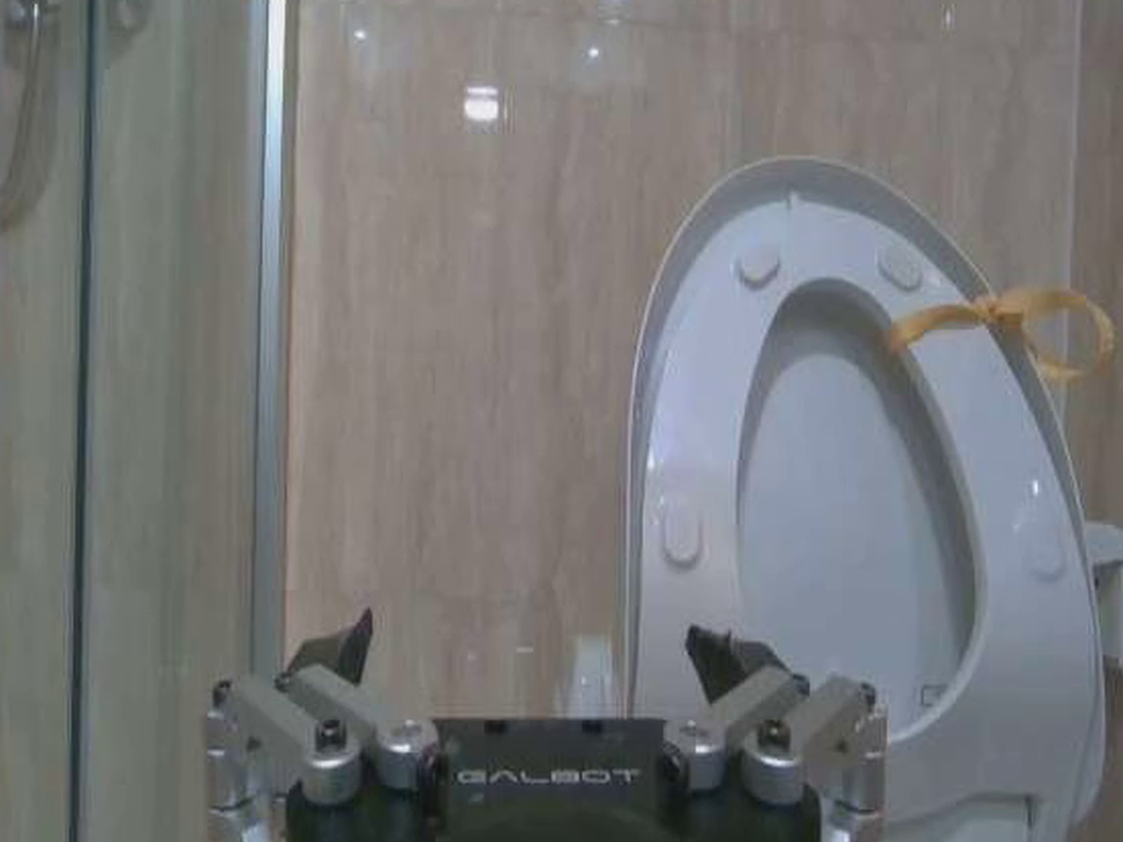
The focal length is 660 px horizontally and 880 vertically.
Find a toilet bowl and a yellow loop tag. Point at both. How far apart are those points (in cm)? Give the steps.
Toilet bowl: pixel (851, 503), depth ≈ 60.7 cm
Yellow loop tag: pixel (1010, 310), depth ≈ 56.8 cm
Gap across the image ≈ 17.5 cm
Depth gap = 60.7 - 56.8 = 3.9 cm
Total distance = √(gap across the image² + depth gap²) = √(17.5² + 3.9²) = 17.9 cm
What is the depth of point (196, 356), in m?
0.710
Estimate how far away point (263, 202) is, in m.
0.828
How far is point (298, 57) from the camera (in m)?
0.873
